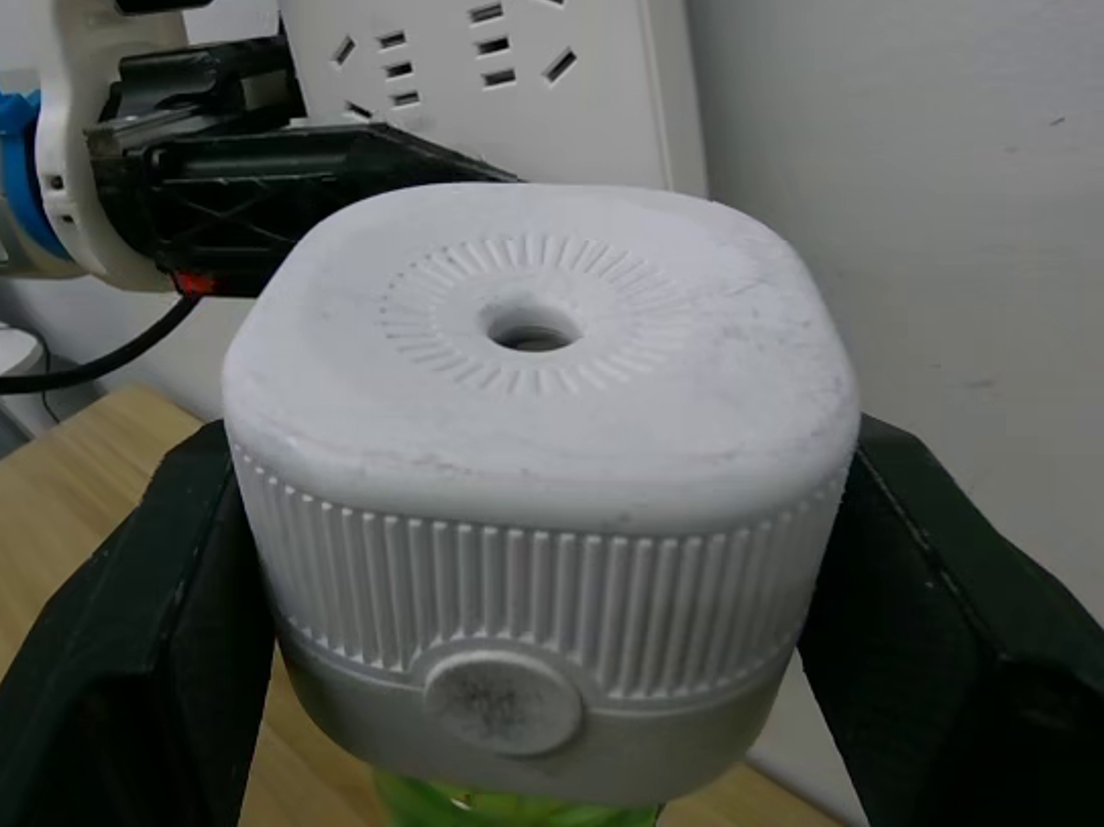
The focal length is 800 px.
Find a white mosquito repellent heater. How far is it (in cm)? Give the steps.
Location: (534, 398)
Endpoints: (229, 441), (832, 527)
Span in pixels = √((832 − 229)² + (527 − 441)²) = 609 px
Physical span ≈ 5.1 cm
Depth = focal length × physical span ÷ span in pixels = 800 × 5.1 ÷ 609 = 6.7 cm
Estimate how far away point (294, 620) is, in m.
0.072
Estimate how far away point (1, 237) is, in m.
0.210
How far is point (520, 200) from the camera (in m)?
0.097
